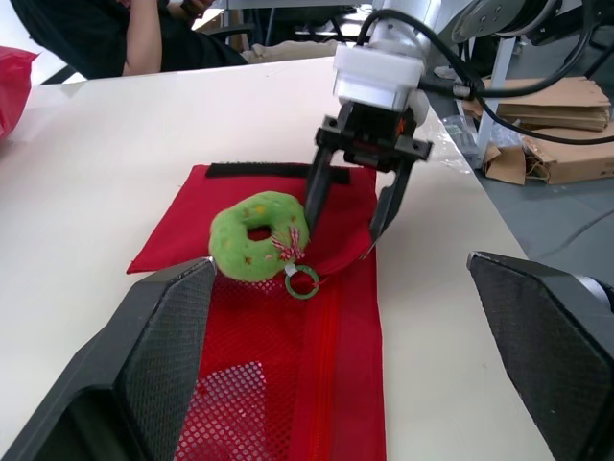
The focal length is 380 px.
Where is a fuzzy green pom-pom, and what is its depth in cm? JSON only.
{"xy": [246, 259], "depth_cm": 23.4}
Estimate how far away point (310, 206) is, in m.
0.270
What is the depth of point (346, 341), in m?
0.255
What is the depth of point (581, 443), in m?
0.062
